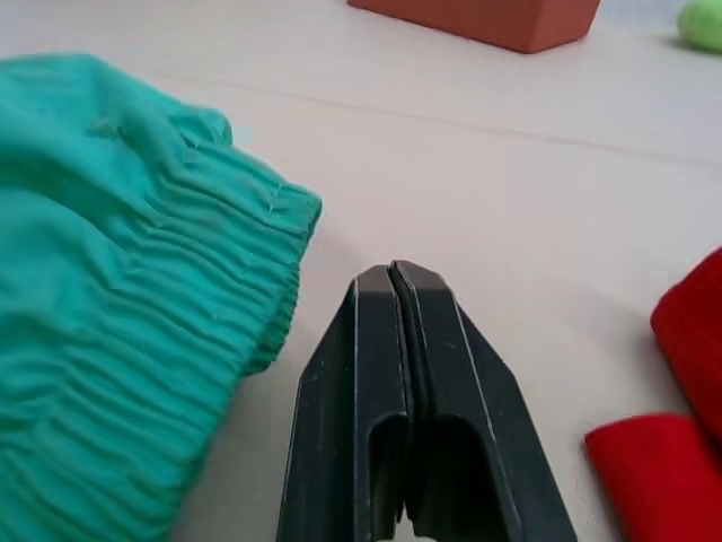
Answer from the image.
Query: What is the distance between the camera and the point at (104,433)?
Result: About 0.066 m
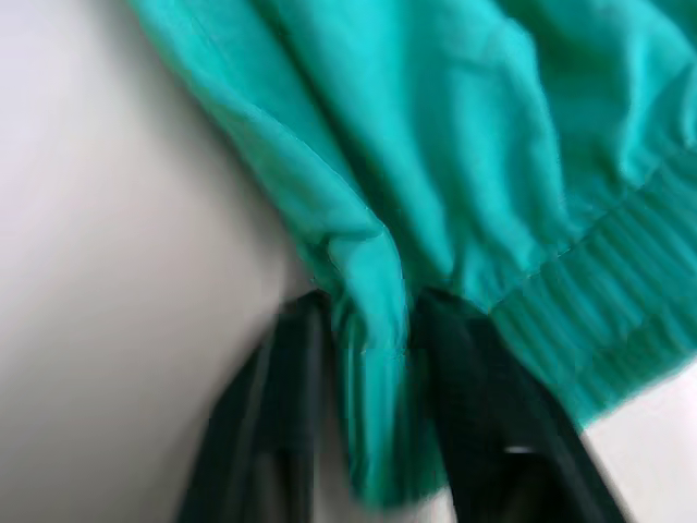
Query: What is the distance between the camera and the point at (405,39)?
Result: About 0.092 m
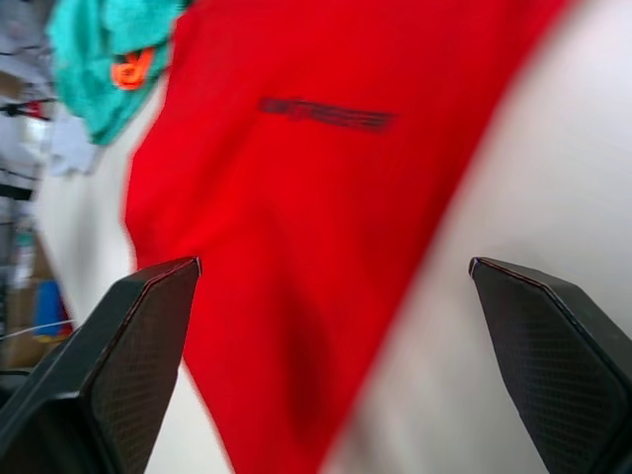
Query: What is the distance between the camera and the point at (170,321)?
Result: About 0.081 m
